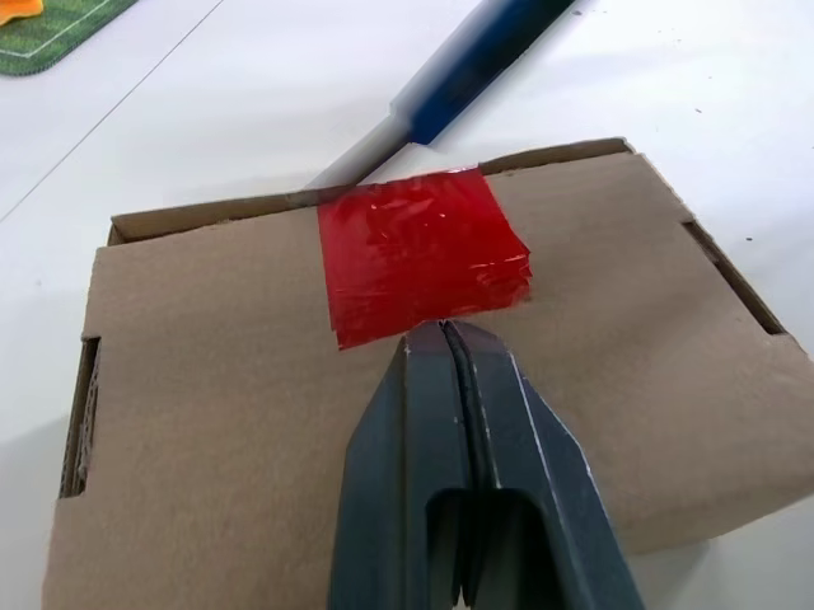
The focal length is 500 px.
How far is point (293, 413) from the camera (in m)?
0.097
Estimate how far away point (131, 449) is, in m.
0.093
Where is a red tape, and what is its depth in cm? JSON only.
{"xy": [422, 248], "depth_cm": 11.9}
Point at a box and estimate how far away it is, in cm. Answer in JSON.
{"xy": [219, 403], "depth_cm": 9.9}
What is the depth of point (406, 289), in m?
0.113
